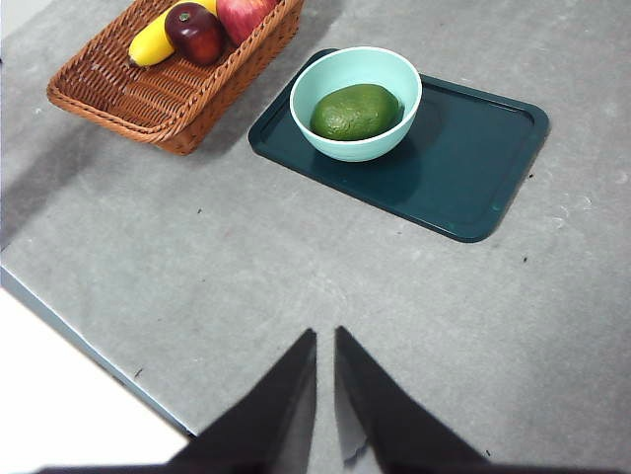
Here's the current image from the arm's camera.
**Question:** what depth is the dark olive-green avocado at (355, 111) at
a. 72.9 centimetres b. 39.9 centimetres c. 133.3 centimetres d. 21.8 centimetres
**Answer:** b

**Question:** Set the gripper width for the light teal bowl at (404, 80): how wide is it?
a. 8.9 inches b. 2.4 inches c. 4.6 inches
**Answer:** c

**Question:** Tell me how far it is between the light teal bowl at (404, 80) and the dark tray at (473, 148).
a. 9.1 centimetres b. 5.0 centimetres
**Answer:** a

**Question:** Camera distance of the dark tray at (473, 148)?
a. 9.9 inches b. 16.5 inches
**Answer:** b

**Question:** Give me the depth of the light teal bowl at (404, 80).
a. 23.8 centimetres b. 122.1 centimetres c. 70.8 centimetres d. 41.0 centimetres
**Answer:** d

